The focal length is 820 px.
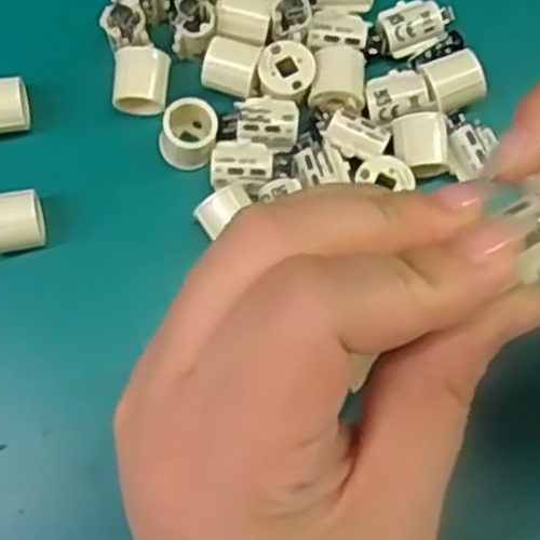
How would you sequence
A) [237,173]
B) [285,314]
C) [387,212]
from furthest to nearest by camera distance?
[237,173]
[387,212]
[285,314]

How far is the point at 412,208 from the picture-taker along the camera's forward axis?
15.5 cm

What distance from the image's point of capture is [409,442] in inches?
6.18

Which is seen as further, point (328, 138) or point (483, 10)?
point (483, 10)

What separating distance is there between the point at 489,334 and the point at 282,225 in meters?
0.046

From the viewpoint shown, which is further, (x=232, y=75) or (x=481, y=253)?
(x=232, y=75)

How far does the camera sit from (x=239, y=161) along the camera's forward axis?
0.281 m

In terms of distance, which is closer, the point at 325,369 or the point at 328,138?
the point at 325,369

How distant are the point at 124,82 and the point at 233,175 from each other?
0.051 metres

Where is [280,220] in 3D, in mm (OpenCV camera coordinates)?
(2, -9, 147)

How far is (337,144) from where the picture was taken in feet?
0.941

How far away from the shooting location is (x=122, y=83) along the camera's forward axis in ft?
0.936

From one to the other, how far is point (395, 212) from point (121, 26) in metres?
0.167

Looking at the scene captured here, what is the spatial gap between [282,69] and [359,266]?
164 millimetres

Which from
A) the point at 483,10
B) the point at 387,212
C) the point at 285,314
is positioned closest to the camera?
the point at 285,314

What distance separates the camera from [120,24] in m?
0.283

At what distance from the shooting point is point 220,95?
11.55 inches

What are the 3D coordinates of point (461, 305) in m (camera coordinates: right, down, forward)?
(0.033, 0.006, 0.140)

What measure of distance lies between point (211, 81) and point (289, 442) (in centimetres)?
18.4

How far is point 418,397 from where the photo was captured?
0.157 metres

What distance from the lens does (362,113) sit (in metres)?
0.291

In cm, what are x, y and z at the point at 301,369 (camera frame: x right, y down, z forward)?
(0.5, 1.6, 13.1)

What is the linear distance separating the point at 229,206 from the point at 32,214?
66 millimetres
